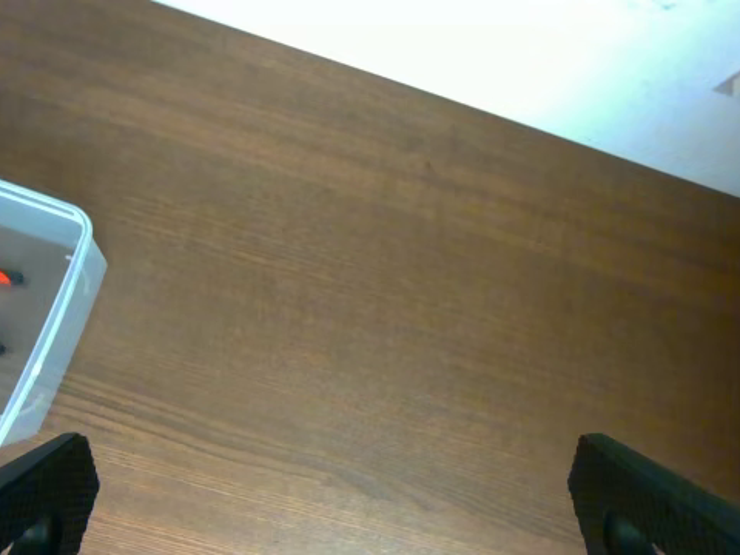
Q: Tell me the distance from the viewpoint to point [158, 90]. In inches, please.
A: Approx. 19.3 in.
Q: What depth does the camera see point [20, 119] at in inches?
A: Approx. 17.6 in.
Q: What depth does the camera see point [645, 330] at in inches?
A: Approx. 22.1 in.
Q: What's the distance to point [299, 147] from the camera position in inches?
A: Approx. 20.2 in.
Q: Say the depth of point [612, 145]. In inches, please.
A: Approx. 23.6 in.
